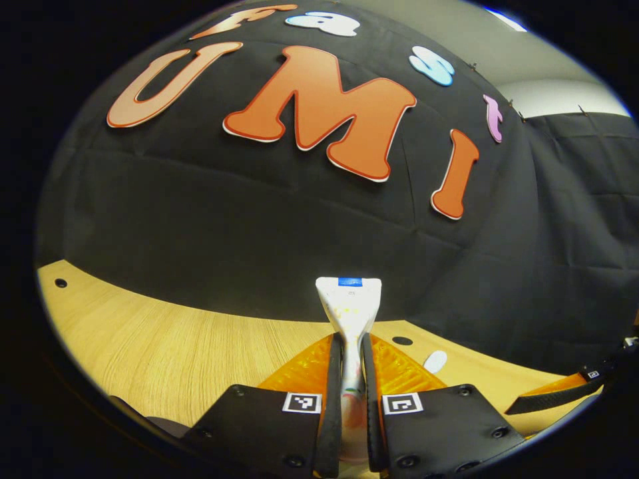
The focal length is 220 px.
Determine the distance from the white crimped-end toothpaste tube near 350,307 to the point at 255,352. 36.8 cm
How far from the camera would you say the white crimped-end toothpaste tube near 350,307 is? 12.6 cm
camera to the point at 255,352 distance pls 37.6 cm
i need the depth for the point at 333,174 46.4 cm
